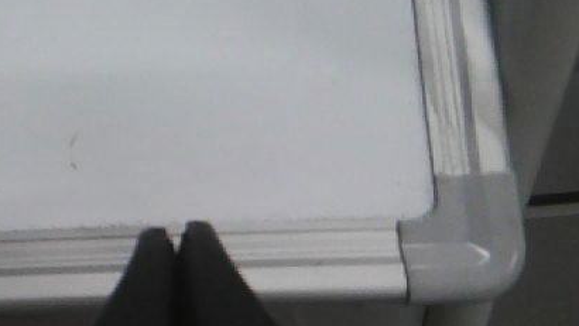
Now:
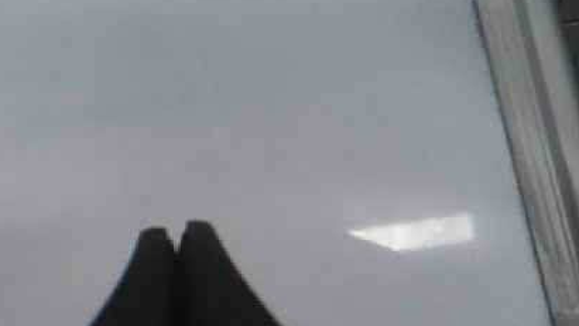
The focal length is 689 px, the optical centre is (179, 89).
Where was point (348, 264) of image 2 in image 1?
[245, 108]
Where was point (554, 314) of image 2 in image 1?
[436, 172]
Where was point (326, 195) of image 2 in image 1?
[234, 41]
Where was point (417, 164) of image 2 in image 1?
[325, 21]
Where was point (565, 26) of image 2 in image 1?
out of view
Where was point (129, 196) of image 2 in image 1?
[33, 21]
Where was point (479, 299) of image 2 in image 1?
[367, 153]
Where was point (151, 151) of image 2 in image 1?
out of view
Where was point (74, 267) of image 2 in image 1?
out of view
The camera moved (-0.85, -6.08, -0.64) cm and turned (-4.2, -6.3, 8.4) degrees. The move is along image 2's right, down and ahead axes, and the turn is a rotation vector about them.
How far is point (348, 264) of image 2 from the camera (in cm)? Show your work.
Same point in image 1: (245, 108)
Lens distortion: small
With the camera's turn undone = (245, 108) rotated by (4.2, 6.3, -8.4) degrees = (321, 42)
Disparity in y = 42 − 264 = -222 px
Pixels from centre = 42 − 89 = -47 px
Depth = (focal length × move down − pixels from centre × move ahead) ÷ disparity = (689 × (-6.08) − (-47) × (-0.64)) ÷ (-222) = (-4189.12 − 30.08) ÷ (-222) = -4219.2 ÷ (-222) = 19.0 cm
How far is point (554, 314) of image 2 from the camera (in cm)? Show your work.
Same point in image 1: (436, 172)
Lens distortion: small
With the camera's turn undone = (436, 172) rotated by (4.2, 6.3, -8.4) degrees = (531, 78)
Disparity in y = 78 − 314 = -236 px
Pixels from centre = 78 − 89 = -11 px
Depth = (focal length × move down − pixels from centre × move ahead) ÷ disparity = (689 × (-6.08) − (-11) × (-0.64)) ÷ (-236) = (-4189.12 − 7.04) ÷ (-236) = -4196.16 ÷ (-236) = 17.8 cm
